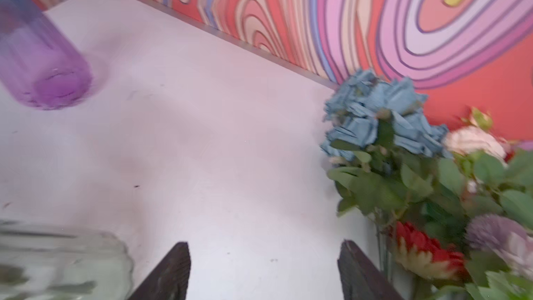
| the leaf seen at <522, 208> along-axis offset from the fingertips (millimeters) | 138 |
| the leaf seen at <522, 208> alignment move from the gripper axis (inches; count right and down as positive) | (11.5, 4.6) |
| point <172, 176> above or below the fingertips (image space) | above |
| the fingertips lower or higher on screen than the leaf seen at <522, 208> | lower |
